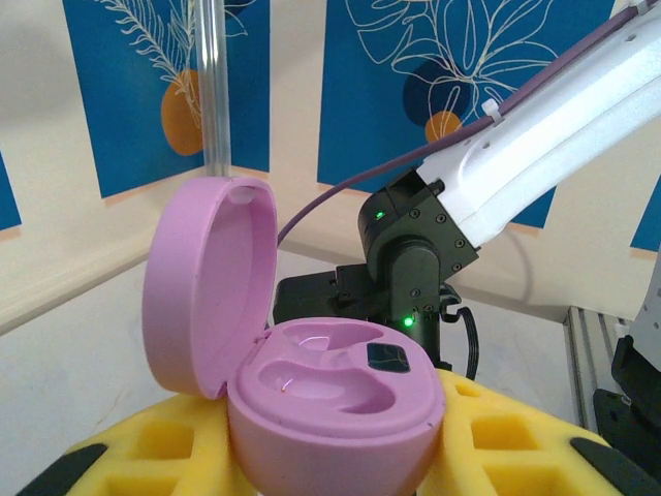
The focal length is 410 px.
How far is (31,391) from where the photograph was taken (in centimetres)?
45.4

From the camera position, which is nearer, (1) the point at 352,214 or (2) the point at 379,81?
(2) the point at 379,81

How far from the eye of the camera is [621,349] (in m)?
0.384

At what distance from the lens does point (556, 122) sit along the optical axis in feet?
0.768

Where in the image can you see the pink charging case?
[333,405]

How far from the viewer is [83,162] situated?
60.9 cm

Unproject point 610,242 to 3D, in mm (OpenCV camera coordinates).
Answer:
(434, -8, 625)

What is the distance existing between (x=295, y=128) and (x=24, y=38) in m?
0.422

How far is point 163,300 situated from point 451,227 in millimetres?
219

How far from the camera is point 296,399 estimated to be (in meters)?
0.065

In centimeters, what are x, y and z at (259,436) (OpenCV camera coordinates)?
(-1.1, 2.9, 6.1)

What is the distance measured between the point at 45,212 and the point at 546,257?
777 millimetres

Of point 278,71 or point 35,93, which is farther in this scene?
point 278,71

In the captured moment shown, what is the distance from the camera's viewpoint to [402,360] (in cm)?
8.2

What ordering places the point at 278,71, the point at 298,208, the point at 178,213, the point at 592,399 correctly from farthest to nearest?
the point at 298,208
the point at 278,71
the point at 592,399
the point at 178,213

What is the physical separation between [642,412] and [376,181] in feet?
1.685

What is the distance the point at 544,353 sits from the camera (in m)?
0.568

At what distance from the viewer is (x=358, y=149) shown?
74.3cm
